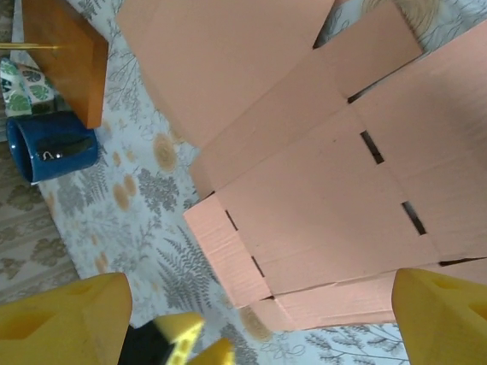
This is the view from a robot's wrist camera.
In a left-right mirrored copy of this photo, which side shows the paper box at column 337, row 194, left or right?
left

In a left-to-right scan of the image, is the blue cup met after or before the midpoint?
before

